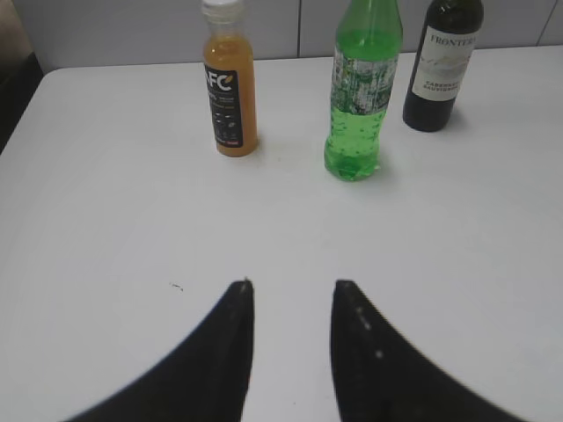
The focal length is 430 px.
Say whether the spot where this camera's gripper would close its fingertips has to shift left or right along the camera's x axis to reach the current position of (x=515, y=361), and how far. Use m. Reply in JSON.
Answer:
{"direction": "right", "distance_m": 0.194}

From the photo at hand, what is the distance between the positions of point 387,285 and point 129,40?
0.540 meters

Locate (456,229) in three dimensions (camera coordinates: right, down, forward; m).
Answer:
(0.186, 0.034, 0.471)

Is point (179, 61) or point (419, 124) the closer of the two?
point (419, 124)

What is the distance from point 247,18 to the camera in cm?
67.2

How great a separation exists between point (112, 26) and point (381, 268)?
538 mm

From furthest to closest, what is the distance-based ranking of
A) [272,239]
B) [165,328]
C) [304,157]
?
1. [304,157]
2. [272,239]
3. [165,328]

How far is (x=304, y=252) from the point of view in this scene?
442 millimetres

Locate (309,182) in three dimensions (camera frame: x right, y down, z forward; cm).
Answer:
(3.0, -2.0, 51.6)

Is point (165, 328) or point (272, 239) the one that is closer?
point (165, 328)

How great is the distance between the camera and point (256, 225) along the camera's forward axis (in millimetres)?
466

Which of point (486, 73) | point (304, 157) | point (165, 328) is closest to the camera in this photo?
point (165, 328)

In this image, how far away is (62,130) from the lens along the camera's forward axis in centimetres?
57.1

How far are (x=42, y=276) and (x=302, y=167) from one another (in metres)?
0.301

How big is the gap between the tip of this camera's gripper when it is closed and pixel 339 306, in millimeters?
21

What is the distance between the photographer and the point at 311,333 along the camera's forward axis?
14.97 inches

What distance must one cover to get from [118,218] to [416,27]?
0.559 metres

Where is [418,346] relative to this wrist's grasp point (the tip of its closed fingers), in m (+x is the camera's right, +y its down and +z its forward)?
(0.114, 0.096, 0.255)

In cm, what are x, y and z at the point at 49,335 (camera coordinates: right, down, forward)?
(-20.0, 11.7, 37.2)

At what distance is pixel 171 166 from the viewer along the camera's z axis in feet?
1.737

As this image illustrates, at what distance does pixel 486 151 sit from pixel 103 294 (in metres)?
0.485

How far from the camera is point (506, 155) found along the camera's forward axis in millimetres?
564

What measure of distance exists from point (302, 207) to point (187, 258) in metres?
0.137

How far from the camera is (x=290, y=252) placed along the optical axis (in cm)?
44.2

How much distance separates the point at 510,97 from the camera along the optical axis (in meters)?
0.661

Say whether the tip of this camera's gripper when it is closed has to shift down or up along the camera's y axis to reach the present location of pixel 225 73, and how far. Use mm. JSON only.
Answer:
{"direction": "up", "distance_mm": 165}

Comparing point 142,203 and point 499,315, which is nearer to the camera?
point 499,315
